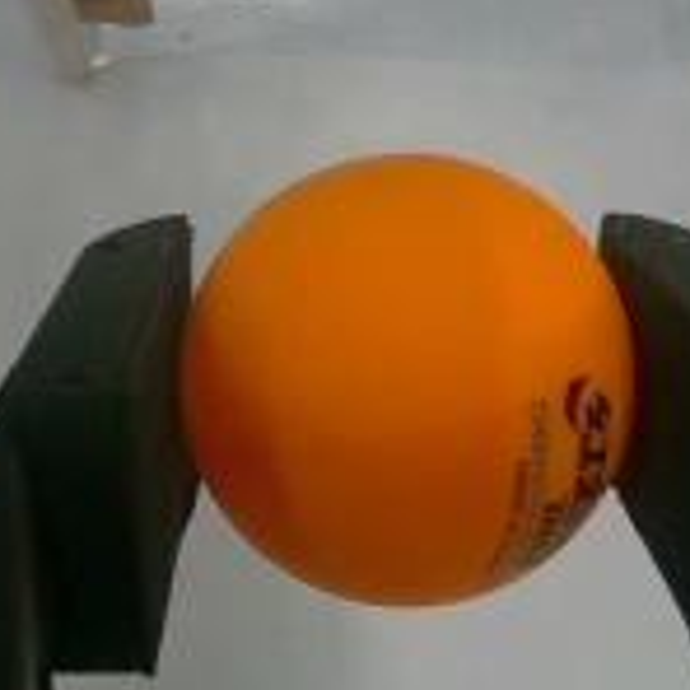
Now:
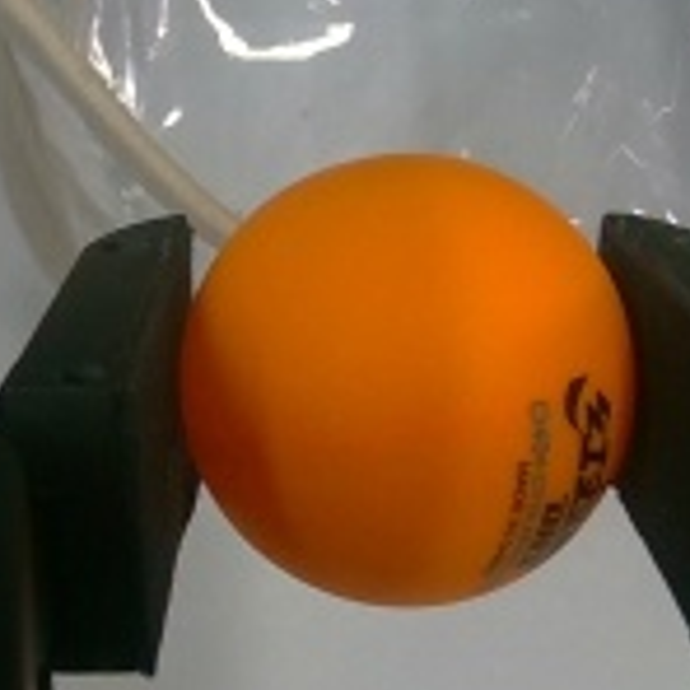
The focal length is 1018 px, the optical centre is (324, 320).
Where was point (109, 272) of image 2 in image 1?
on the gripper
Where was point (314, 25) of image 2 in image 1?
out of view
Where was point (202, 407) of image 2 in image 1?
on the gripper
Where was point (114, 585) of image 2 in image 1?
on the gripper
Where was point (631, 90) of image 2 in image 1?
out of view
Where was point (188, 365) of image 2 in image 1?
on the gripper
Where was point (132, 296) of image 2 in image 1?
on the gripper
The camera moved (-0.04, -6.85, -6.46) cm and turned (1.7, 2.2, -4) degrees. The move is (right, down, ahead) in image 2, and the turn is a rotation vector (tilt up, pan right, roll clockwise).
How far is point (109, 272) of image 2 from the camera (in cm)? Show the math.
Match in image 1: it moves with the camera, so can't triangulate
Depth by eye ~ 9.7 cm
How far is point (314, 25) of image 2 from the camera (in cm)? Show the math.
Match in image 1: out of view, so can't triangulate
Depth by eye ~ 35.2 cm
